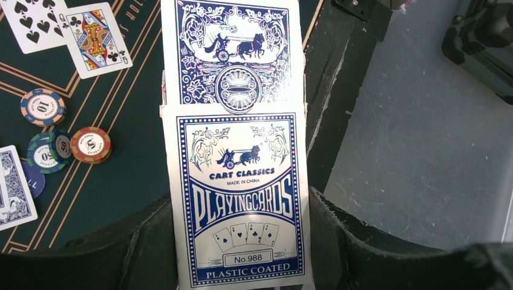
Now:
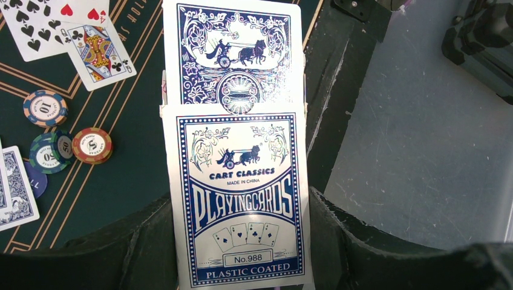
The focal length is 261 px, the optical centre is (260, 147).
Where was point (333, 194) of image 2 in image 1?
[332, 193]
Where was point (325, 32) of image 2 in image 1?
[326, 31]
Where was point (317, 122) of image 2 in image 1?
[317, 121]
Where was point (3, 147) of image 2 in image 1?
[1, 146]
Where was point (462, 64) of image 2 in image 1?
[462, 64]
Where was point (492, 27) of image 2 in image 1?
[493, 27]
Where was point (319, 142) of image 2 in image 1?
[319, 141]
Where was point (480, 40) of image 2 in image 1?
[480, 40]
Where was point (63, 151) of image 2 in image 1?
[62, 151]
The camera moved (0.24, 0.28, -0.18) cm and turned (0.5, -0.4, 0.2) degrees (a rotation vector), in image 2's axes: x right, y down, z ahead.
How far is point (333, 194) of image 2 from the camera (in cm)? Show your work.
In image 1: (332, 193)
Lens distortion: small
Corrected for the turn = (332, 193) rotated by (-0.5, 0.4, -0.2) degrees = (334, 195)
Parallax in x = 334 − 333 = 1 px, too small to triangulate
Depth ≈ 40.3 cm
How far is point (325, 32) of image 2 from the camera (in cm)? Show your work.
In image 1: (326, 31)
Lens distortion: small
Corrected for the turn = (326, 31) rotated by (-0.5, 0.4, -0.2) degrees = (327, 33)
Parallax in x = 327 − 325 = 2 px, too small to triangulate
Depth ≈ 42.3 cm
